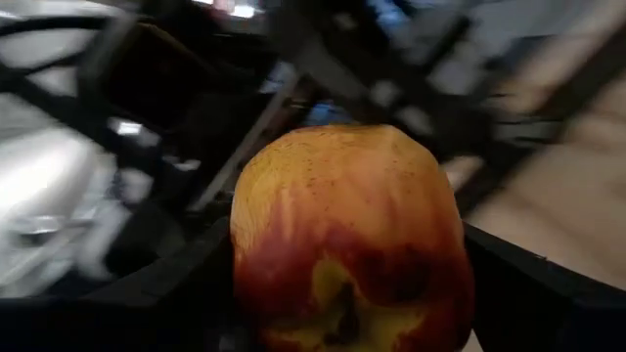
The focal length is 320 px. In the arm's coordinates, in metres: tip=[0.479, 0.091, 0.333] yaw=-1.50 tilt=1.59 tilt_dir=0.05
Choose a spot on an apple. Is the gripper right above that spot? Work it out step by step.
Apple: at (355, 278)
Spot straight below the gripper: below the picture
Error right in the picture ≈ 0.006 m
Error up in the picture ≈ -0.038 m, after correcting for the viewing angle (in raw pixels, the point is above the landing spot)
Picture right, in the arm's axes = (cos(yaw), sin(yaw)) = (cos(-1.50), sin(-1.50)) = (0.071, -0.997)
Picture up, in the arm's axes = (-sin(yaw), cos(yaw)) = (0.997, 0.071)
Move = error right × picture right + error up × picture up = 0.006 × (0.071, -0.997) + (-0.038) × (0.997, 0.071) = (-0.037, -0.009) m
Target = tip + move = (0.479, 0.091) + (-0.037, -0.009) = (0.442, 0.082) m
Length of the move = √((-0.037)² + (-0.009)²) = 0.038 m
Lined up (within 0.02 m)? 0.038 ≥ 0.02, so no
